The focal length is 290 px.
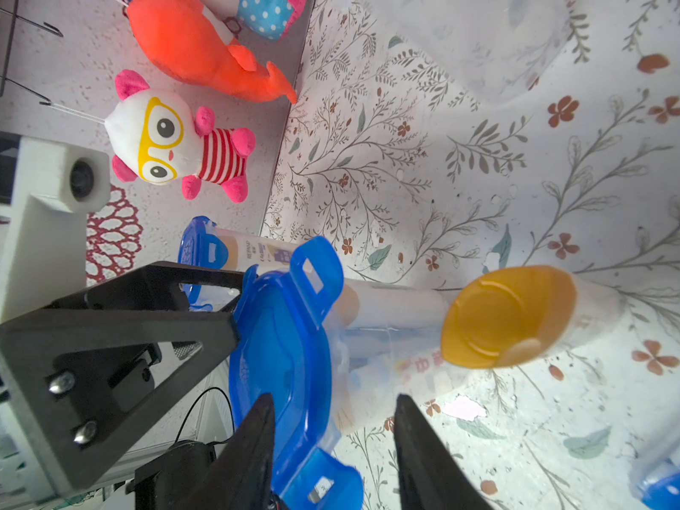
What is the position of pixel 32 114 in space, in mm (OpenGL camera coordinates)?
(-401, 170, -357)

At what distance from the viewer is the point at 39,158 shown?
120 millimetres

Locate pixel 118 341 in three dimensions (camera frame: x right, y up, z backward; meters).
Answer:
(-0.089, -0.032, -0.113)

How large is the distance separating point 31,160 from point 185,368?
0.11 metres

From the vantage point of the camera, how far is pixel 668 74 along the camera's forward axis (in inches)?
5.83

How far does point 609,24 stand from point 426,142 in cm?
12.5

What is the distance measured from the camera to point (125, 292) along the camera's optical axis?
0.16 meters

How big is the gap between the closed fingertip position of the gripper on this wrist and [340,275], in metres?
0.04

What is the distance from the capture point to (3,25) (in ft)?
1.04

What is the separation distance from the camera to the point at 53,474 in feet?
0.36

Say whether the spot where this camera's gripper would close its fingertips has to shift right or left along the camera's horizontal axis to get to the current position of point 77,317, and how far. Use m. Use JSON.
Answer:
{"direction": "left", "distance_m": 0.101}

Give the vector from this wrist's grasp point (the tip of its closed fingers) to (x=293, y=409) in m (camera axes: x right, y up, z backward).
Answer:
(-0.017, -0.008, -0.018)

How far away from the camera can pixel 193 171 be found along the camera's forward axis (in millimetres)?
422

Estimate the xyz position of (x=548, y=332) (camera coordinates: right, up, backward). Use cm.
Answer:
(5.9, -2.0, -8.2)

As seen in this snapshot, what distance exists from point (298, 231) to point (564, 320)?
350mm

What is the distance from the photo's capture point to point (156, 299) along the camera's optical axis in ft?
0.58

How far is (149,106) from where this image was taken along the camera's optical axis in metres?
0.36

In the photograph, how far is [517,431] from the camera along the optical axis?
0.598ft

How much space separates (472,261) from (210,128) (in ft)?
1.29

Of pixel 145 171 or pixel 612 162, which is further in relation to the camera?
pixel 145 171

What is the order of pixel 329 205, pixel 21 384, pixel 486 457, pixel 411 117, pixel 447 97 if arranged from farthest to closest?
pixel 329 205
pixel 411 117
pixel 447 97
pixel 486 457
pixel 21 384

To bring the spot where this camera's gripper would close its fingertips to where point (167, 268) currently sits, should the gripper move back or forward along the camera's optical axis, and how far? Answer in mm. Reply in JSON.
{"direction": "forward", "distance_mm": 85}

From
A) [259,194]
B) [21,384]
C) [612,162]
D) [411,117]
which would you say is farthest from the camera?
[259,194]

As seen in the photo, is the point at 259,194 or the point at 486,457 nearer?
the point at 486,457

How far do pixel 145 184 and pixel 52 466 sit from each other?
457mm

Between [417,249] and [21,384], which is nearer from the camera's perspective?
[21,384]
